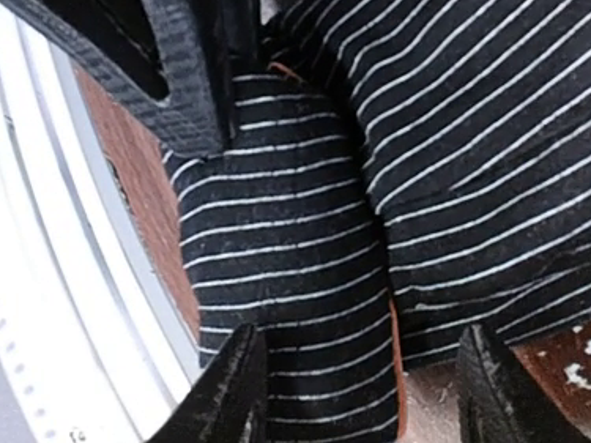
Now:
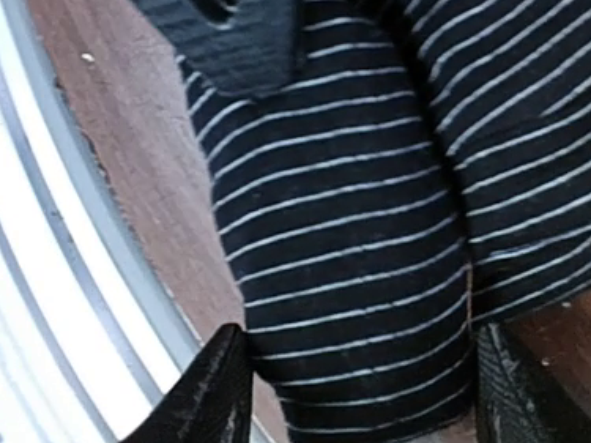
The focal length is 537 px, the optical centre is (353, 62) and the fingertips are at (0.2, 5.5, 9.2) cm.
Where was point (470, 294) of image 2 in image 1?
[397, 337]
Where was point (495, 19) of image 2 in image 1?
[418, 89]
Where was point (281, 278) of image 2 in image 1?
[221, 315]
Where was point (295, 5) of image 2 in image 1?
[211, 91]
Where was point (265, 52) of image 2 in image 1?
[198, 126]
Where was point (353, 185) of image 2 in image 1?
[271, 246]
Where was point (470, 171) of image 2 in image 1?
[391, 231]
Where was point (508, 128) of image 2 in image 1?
[420, 198]
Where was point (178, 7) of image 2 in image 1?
[128, 88]
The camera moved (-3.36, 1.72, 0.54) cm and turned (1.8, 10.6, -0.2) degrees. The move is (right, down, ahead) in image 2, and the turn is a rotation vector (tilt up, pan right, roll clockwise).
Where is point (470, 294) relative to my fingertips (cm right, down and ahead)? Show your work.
Same point in image 1: (397, 337)
Lens distortion: large, but it mostly cancels out here
With the camera's turn undone = (397, 337) rotated by (-1.8, -10.6, 0.2) degrees = (296, 359)
Parallax in x = 296 − 470 = -174 px
Pixels from centre = 296 − 353 = -57 px
Depth = (focal length × move right − pixels from centre × move ahead) ÷ parallax = (537 × (-3.36) − (-57) × 0.54) ÷ (-174) = (-1804.32 − (-30.78)) ÷ (-174) = -1773.54 ÷ (-174) = 10.2 cm
Right of the camera ≈ 2.4 cm
Down from the camera ≈ 4.8 cm
From the fingertips = (right, down, depth) − fingertips = (2.4, 4.8, 10.2) − (0.2, 5.5, 9.2) = (2.2, -0.7, 1.0) cm
Between the fingers? maybe
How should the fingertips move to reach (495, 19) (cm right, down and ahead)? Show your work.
Same point in image 1: (418, 89)
Lens distortion: small
With the camera's turn undone = (418, 89) rotated by (-1.8, -10.6, 0.2) degrees = (318, 106)
Parallax in x = 318 − 495 = -177 px
Pixels from centre = 318 − 353 = -35 px
Depth = (focal length × move right − pixels from centre × move ahead) ÷ parallax = (537 × (-3.36) − (-35) × 0.54) ÷ (-177) = (-1804.32 − (-18.9)) ÷ (-177) = -1785.42 ÷ (-177) = 10.1 cm
Right of the camera = (x − centre x) × depth ÷ focal length = (495 − 353) × 10.1 ÷ 537 = 2.7 cm
Down from the camera = (y − centre y) × depth ÷ focal length = (19 − 62) × 10.1 ÷ 537 = -0.8 cm
From the fingertips = (right, down, depth) − fingertips = (2.7, -0.8, 10.1) − (0.2, 5.5, 9.2) = (2.5, -6.3, 0.9) cm
Between the fingers? no
